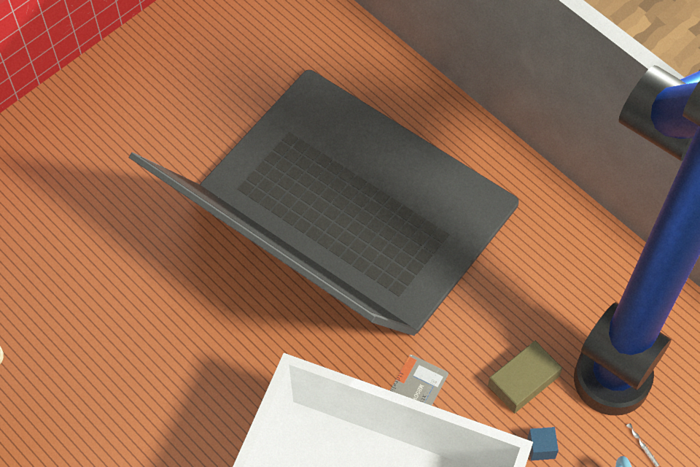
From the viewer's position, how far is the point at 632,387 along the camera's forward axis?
1.648m

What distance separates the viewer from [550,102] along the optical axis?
1737 millimetres

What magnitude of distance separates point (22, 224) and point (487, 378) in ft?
2.093

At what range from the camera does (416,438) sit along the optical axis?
162.5cm

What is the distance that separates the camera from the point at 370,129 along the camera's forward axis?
6.081ft

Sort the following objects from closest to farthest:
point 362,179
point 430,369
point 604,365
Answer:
point 604,365, point 430,369, point 362,179

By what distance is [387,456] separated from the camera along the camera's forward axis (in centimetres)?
164.3

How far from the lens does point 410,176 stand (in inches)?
71.57

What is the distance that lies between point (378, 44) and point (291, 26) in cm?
12.8

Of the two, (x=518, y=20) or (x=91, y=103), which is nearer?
(x=518, y=20)

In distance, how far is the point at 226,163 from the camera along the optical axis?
1.830m

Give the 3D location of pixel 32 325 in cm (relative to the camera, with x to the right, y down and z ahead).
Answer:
(-40.0, 11.6, 173.2)

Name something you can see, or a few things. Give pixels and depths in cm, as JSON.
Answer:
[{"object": "cube", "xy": [543, 444], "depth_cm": 162.1}, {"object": "laptop", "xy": [353, 203], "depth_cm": 179.9}]

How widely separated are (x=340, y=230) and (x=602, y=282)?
342mm

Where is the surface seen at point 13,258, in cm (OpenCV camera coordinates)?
(-43.5, 3.3, 177.8)

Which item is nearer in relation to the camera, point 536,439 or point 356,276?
point 536,439

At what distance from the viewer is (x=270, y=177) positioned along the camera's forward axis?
5.963ft

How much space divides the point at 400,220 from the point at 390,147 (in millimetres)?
114
